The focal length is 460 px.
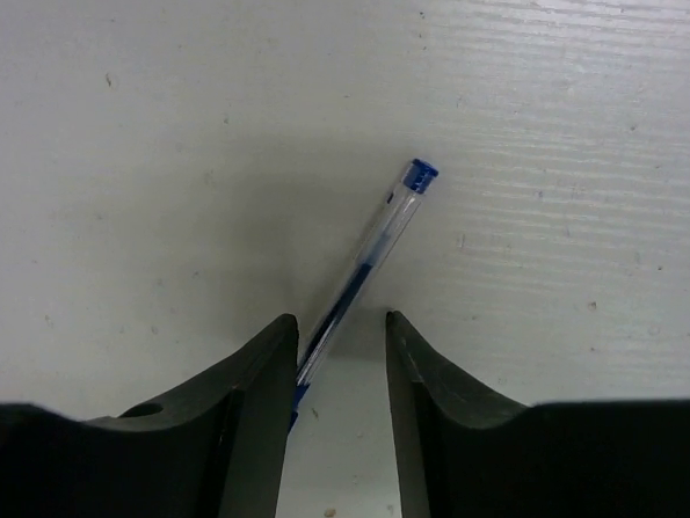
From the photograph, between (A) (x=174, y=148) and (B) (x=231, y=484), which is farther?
(A) (x=174, y=148)

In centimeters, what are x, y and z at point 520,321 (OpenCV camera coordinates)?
(5.5, 2.0, 14.3)

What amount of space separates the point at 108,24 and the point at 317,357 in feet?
0.40

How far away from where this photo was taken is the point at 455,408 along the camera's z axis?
0.07 metres

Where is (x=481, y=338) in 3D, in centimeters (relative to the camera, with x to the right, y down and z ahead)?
(4.4, 2.6, 14.6)

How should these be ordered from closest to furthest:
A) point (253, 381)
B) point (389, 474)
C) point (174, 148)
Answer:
point (253, 381) → point (174, 148) → point (389, 474)

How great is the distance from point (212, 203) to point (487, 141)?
8.6 centimetres

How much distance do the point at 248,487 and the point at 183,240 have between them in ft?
0.32

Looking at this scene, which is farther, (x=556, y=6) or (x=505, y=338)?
(x=505, y=338)

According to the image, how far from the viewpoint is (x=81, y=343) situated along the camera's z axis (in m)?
0.17

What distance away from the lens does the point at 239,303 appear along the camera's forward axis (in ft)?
0.52

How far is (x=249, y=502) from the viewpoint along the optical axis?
8.0cm

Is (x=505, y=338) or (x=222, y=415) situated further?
(x=505, y=338)

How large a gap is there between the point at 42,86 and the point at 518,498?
0.17m

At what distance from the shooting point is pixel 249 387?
0.282 ft

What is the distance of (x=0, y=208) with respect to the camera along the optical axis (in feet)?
0.53

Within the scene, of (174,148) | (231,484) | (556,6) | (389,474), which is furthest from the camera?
(389,474)

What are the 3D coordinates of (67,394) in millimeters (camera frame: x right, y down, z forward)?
(-110, 54, 183)

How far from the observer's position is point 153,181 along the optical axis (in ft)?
0.49

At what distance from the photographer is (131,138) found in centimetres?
14.6

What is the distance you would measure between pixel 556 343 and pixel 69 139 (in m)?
0.17

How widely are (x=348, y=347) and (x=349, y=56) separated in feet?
0.30

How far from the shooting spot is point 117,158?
14.9cm
